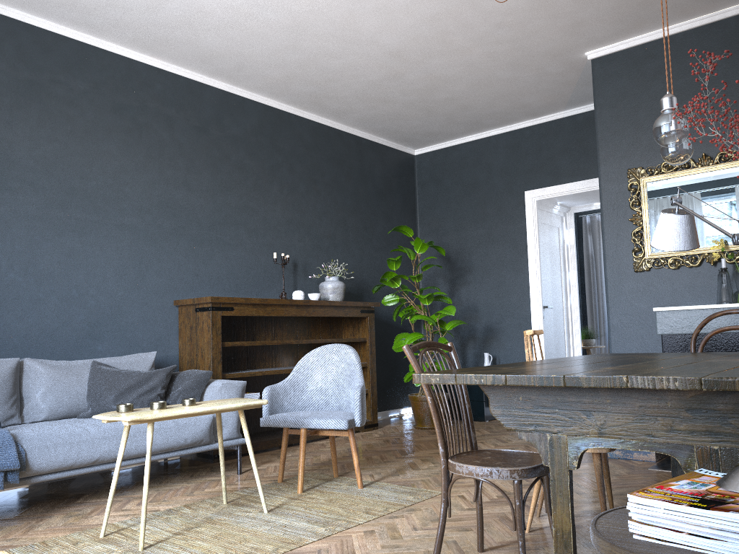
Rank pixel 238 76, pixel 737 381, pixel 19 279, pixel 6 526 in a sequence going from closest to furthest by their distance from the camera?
pixel 737 381
pixel 6 526
pixel 19 279
pixel 238 76

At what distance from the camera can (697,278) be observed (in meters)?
4.44

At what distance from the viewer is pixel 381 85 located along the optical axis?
216 inches

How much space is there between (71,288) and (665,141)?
367 centimetres

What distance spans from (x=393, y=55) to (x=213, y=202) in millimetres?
1835

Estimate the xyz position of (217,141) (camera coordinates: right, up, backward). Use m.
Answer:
(-1.25, 1.20, -5.26)

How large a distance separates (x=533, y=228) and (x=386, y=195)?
1.61 meters

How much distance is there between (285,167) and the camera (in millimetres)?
5827

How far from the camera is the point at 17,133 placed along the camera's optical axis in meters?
4.05

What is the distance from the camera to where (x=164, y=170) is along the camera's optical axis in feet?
15.9

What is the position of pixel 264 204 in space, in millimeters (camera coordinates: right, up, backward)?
(-919, 724, -5598)

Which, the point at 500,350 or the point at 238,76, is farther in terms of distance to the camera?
the point at 500,350

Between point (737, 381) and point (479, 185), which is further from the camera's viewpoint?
point (479, 185)

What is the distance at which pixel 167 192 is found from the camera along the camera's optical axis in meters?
4.85

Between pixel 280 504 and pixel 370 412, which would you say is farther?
pixel 370 412

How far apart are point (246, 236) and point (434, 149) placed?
111 inches

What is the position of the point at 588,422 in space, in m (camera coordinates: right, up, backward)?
(0.61, -0.37, -1.77)

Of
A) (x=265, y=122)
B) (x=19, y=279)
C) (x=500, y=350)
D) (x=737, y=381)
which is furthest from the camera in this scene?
(x=500, y=350)

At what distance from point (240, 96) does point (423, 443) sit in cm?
328

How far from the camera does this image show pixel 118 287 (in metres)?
4.49

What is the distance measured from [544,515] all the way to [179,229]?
3.35m

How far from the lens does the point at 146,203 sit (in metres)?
4.71

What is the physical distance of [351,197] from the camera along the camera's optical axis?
652 cm
